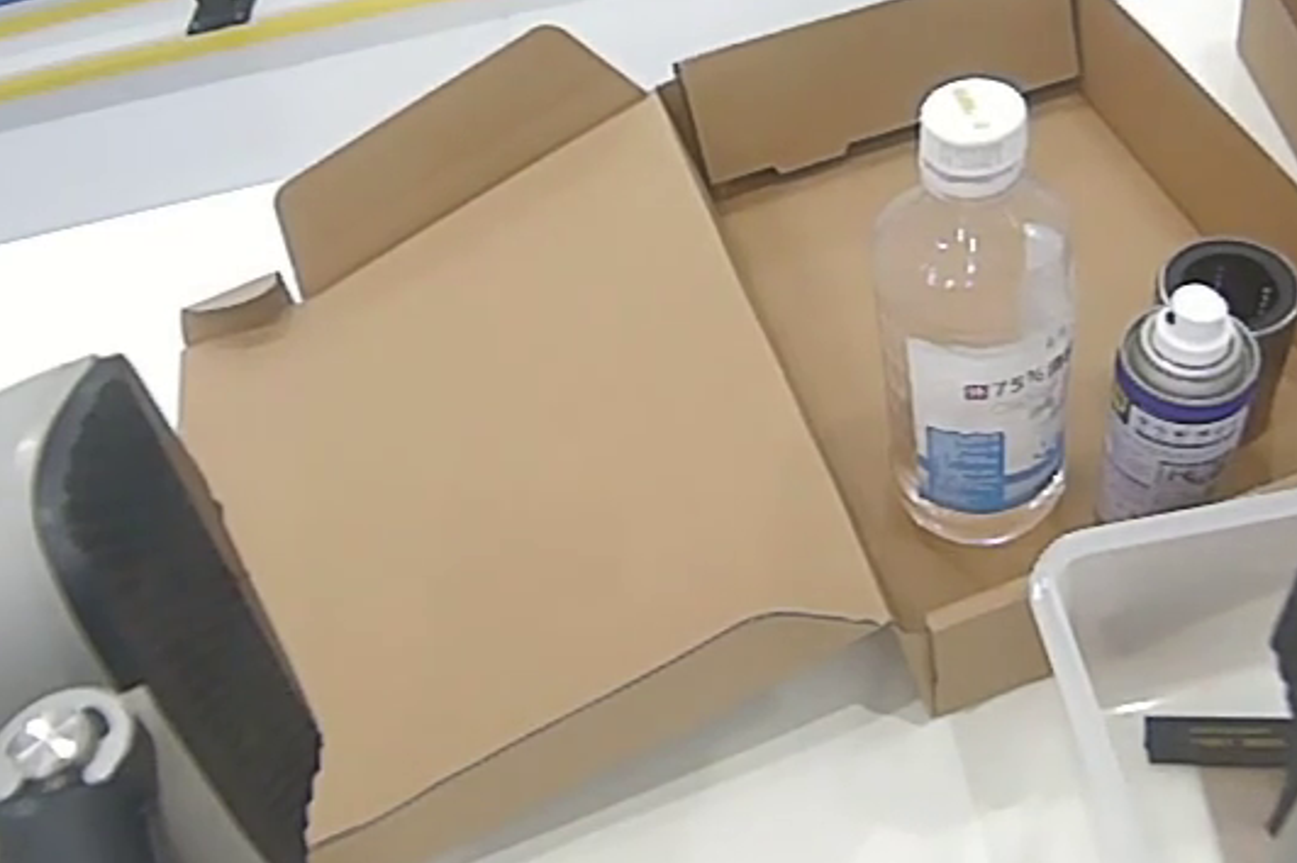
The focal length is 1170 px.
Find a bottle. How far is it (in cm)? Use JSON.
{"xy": [973, 266], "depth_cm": 35.1}
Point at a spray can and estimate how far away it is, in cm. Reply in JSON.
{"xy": [1178, 408], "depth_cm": 36.8}
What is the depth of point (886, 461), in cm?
47.9
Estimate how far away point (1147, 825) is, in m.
0.373
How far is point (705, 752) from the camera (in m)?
0.412
